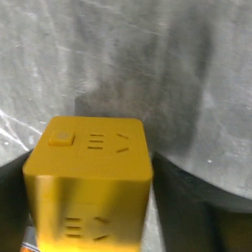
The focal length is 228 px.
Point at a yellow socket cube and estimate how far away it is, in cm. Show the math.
Location: (89, 176)
Opposite edges: (25, 183), (151, 183)
Size in the image = 151 - 25 = 126 px
Real size: about 5.6 cm
Depth = focal length * real size / size in the image = 228 * 5.6 / 126 = 10.1 cm
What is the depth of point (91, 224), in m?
0.110
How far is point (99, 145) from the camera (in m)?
0.118
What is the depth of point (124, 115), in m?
0.151
